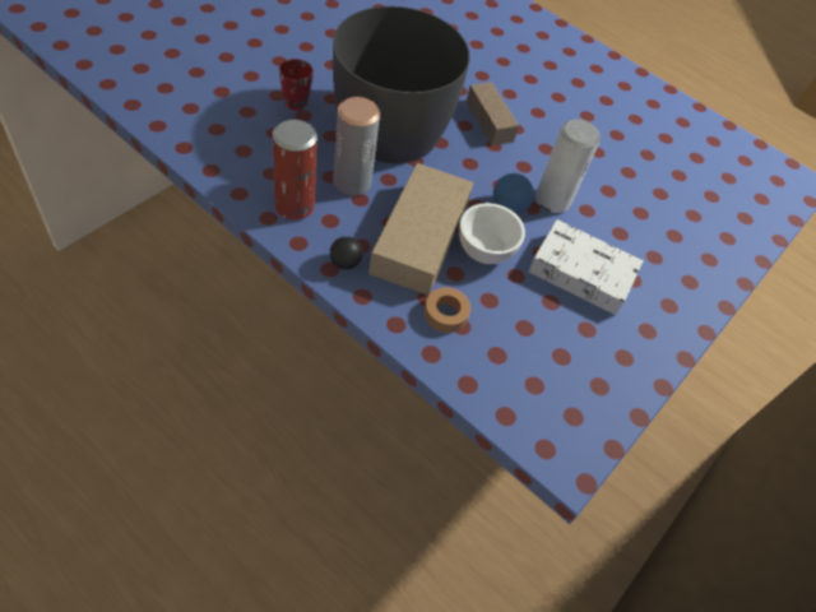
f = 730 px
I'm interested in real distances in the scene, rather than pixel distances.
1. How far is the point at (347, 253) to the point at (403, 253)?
70 mm
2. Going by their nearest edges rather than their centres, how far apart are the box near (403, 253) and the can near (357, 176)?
52 mm
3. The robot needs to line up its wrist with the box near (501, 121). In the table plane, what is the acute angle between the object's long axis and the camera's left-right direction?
69°
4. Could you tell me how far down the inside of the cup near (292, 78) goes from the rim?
59 mm
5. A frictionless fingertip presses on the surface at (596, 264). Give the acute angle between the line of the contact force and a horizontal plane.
90°
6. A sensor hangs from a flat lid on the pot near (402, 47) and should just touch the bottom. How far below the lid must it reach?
142 mm
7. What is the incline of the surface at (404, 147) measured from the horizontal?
78°
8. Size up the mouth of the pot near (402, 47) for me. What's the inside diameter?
182 mm
